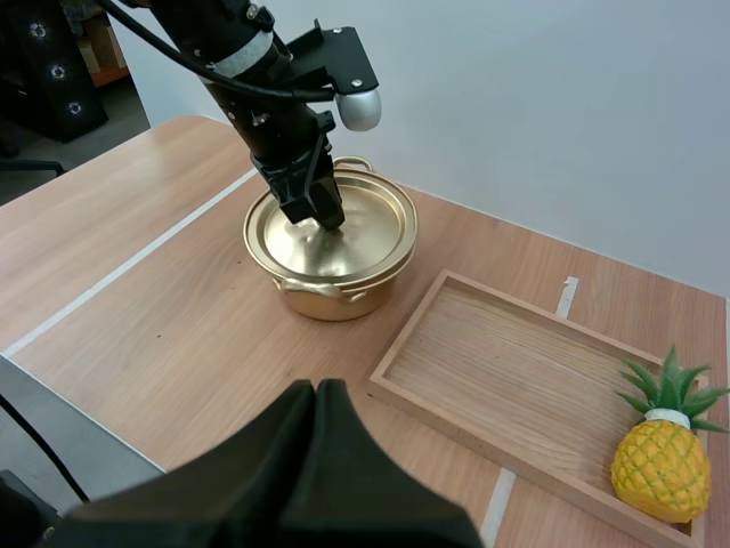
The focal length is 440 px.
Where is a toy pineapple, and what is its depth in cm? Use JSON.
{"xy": [659, 454], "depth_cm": 30.1}
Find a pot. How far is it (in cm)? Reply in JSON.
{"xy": [331, 252], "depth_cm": 41.6}
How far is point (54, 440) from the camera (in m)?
1.07
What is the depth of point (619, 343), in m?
0.42
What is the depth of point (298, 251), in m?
0.42
